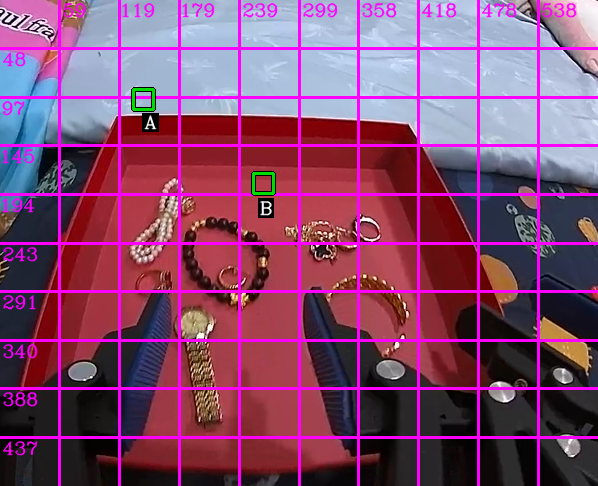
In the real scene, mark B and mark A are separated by 0.131 meters, point to point.
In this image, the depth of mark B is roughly 0.298 meters.
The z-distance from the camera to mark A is 0.298 meters.
